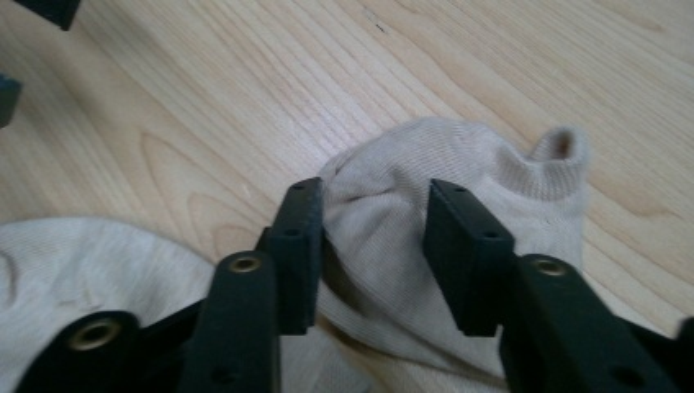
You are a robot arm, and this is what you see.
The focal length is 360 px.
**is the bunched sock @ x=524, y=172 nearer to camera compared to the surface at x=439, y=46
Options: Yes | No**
Yes

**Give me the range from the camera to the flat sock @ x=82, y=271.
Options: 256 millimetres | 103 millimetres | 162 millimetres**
103 millimetres

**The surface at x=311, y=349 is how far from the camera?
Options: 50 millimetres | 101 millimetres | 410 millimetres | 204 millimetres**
101 millimetres

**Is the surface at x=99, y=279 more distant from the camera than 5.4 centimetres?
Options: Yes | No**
Yes

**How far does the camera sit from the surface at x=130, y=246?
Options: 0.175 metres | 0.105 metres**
0.105 metres

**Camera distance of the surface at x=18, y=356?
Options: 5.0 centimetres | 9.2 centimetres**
9.2 centimetres

